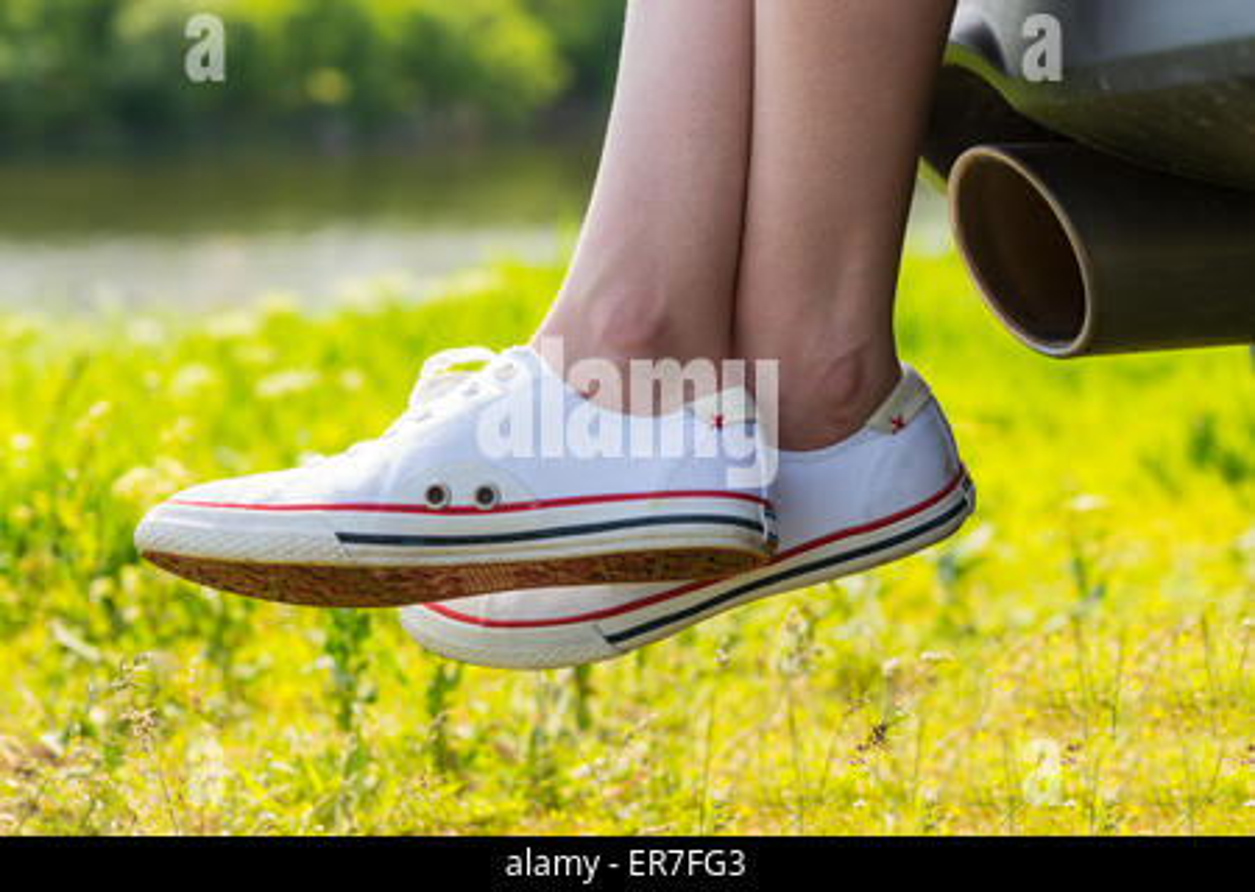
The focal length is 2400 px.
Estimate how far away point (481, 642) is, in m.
0.98
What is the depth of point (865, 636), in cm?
129.7
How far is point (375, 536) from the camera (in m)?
0.91
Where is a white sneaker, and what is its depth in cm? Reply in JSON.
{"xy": [486, 500], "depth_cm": 92.0}
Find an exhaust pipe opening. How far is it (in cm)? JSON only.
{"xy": [1019, 252], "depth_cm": 103.9}
